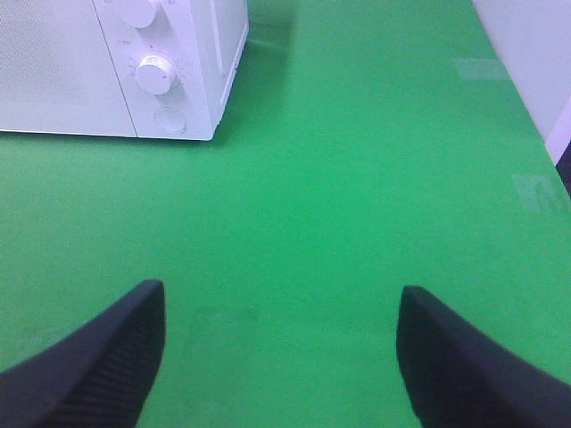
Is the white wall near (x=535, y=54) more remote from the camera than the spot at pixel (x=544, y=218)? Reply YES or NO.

YES

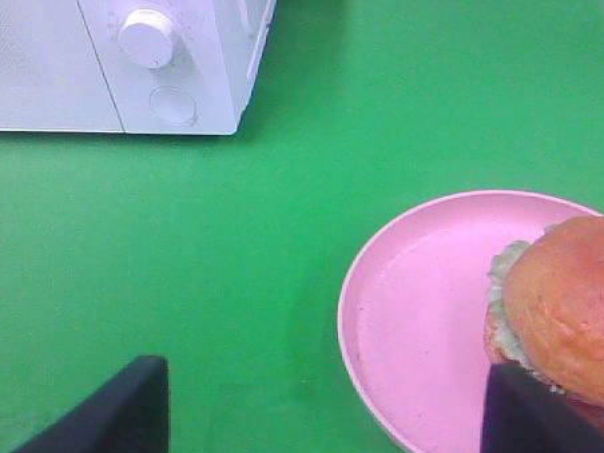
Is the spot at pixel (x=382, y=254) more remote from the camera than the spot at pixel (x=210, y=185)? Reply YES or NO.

NO

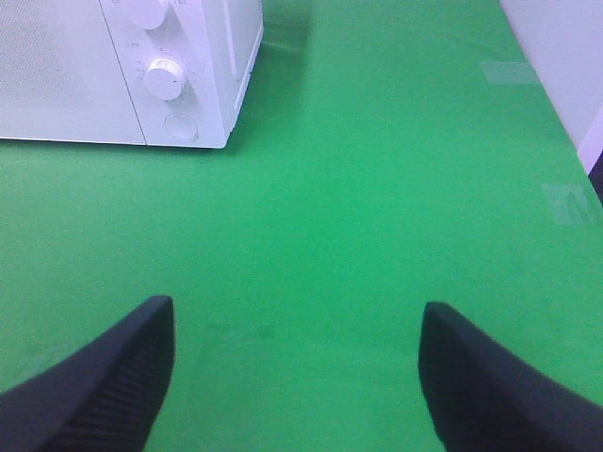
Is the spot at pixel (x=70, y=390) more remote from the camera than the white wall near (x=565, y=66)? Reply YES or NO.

NO

